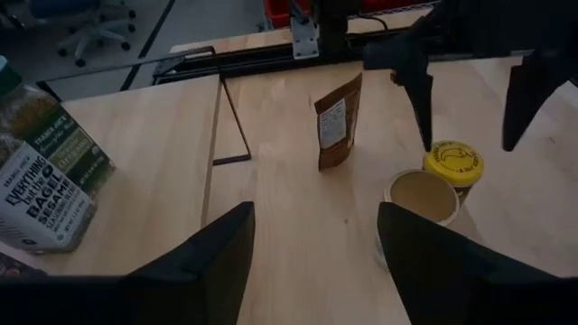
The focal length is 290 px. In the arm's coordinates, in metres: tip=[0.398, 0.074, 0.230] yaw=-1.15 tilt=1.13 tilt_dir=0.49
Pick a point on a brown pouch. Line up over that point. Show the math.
Brown pouch: at (337, 121)
Going straight down, the gripper lands: below the picture
Error right in the picture ~ 0.027 m
Error up in the picture ~ 0.225 m
Picture right, in the arm's axes = (cos(yaw), sin(yaw)) = (cos(-1.15), sin(-1.15)) = (0.408, -0.913)
Picture up, in the arm's axes = (-sin(yaw), cos(yaw)) = (0.913, 0.408)
Move = error right * picture right + error up * picture up = 0.027 * (0.408, -0.913) + 0.225 * (0.913, 0.408) = (0.216, 0.067) m
Goal = tip + move = (0.398, 0.074) + (0.216, 0.067) = (0.614, 0.141) m
Length of the move = sqrt(0.216**2 + 0.067**2) = 0.226 m
Lined up before moving (within 0.02 m)? 0.226 >= 0.02, so no
